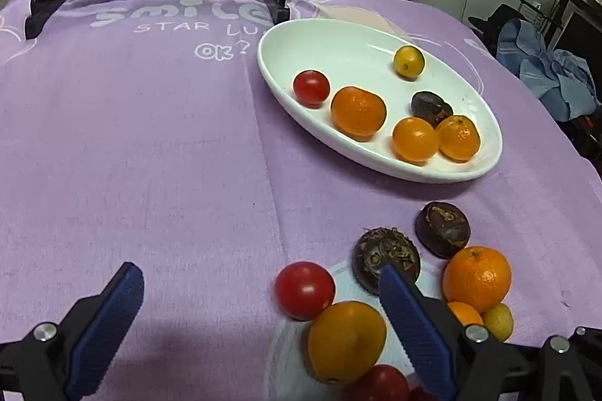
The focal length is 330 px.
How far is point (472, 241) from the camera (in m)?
0.21
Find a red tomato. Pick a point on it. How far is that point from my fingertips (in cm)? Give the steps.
Where the fingertips would meet: pixel (259, 261), depth: about 13.1 cm
Red tomato: pixel (310, 87), depth: about 25.7 cm
Forward = object depth - fingertip depth = 25.7 - 13.1 = 12.6 cm
Right of the fingertips: about 4.1 cm
Down from the fingertips: about -10.5 cm
Total distance = sqrt(forward^2 + right^2 + down^2) = sqrt(12.6^2 + 4.1^2 + (-10.5)^2) = 16.9 cm
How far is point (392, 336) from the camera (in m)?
0.16
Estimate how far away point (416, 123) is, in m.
0.23
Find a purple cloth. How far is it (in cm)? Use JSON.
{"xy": [99, 157], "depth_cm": 20.8}
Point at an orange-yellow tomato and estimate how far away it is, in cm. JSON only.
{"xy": [345, 341], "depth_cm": 12.6}
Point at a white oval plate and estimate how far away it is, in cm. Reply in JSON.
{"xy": [345, 50], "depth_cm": 35.3}
